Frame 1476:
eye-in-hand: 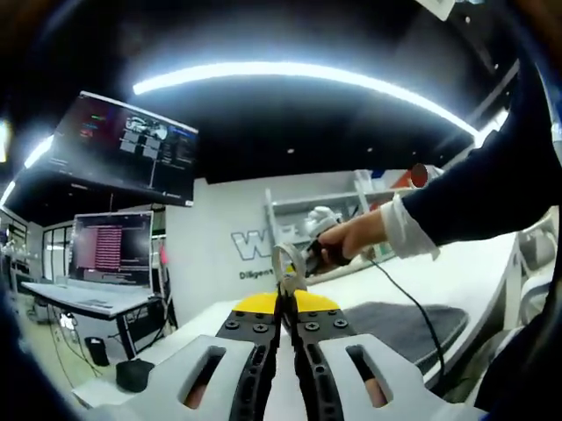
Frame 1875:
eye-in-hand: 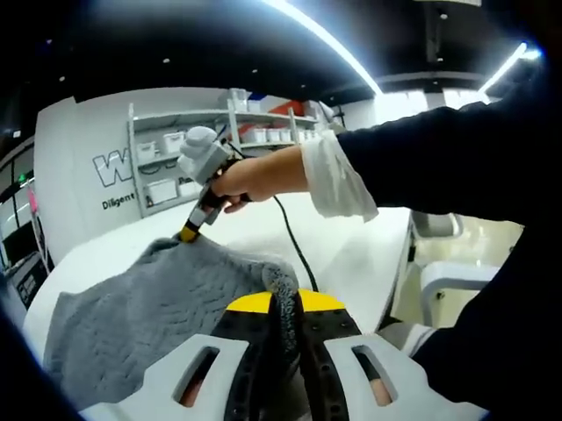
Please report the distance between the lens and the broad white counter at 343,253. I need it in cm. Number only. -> 25
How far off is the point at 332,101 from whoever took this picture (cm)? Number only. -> 493
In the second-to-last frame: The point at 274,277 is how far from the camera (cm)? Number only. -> 281
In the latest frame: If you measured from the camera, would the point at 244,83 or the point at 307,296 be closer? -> point at 307,296
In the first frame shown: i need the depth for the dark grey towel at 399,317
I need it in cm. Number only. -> 26
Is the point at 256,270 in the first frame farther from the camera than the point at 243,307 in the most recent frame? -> Yes.
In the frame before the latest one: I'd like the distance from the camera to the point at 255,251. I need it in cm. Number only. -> 291
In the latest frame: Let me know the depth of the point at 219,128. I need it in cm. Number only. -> 300
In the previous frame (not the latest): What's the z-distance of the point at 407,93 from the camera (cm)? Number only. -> 175
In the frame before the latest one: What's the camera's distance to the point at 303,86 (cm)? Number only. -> 190
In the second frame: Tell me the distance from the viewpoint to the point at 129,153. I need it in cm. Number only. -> 188
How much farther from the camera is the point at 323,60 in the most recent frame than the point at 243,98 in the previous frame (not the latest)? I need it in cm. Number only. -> 79
